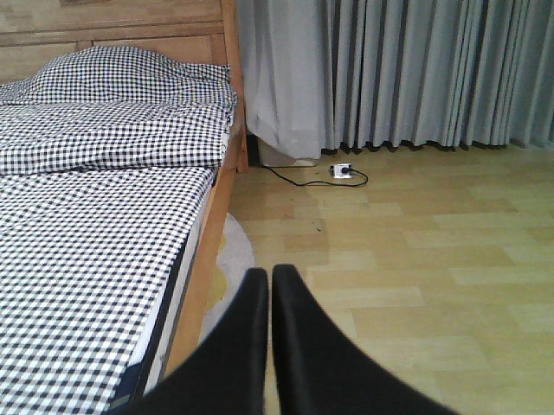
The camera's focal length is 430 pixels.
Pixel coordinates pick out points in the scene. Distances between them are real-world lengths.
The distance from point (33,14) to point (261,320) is 7.6 ft.
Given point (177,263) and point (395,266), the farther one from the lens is point (395,266).
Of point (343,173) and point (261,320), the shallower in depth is point (261,320).
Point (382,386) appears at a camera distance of 0.2 ft.
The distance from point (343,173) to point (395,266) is 2.4 ft.
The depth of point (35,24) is 6.6 ft.
